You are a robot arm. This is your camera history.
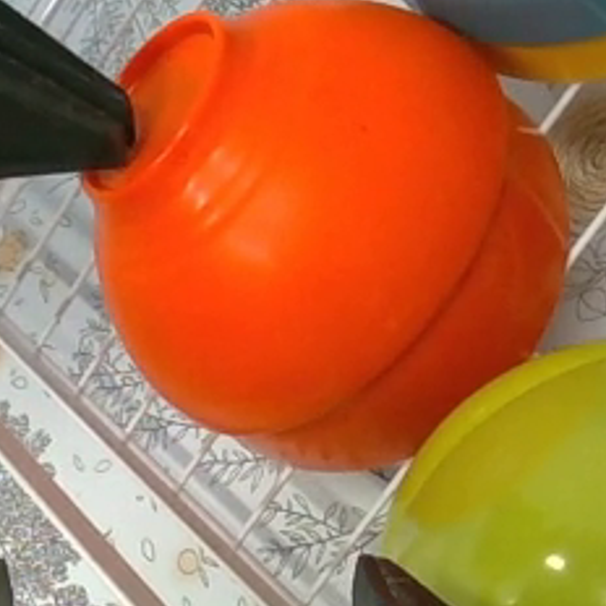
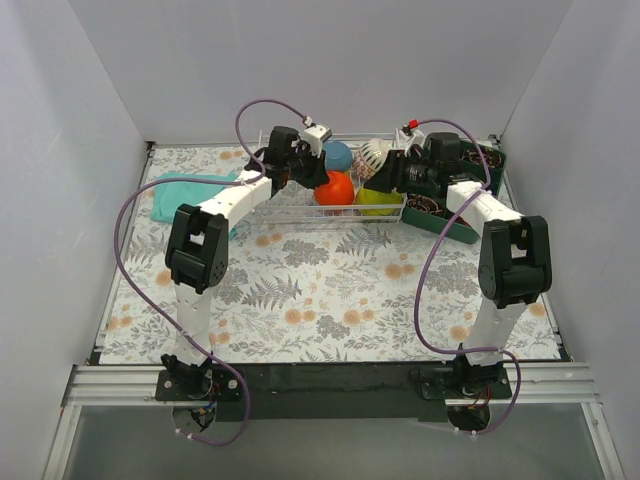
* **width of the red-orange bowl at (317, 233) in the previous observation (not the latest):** 108 mm
